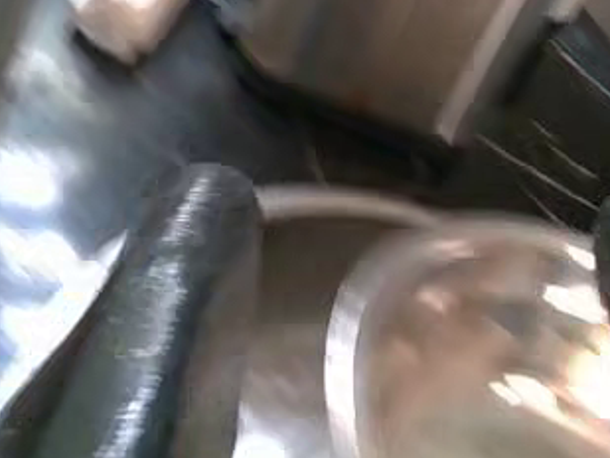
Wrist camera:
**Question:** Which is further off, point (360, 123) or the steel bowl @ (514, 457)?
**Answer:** point (360, 123)

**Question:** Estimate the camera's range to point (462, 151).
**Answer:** 340 mm

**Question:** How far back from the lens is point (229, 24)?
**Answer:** 327 mm

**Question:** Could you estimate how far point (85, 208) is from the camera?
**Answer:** 235 mm

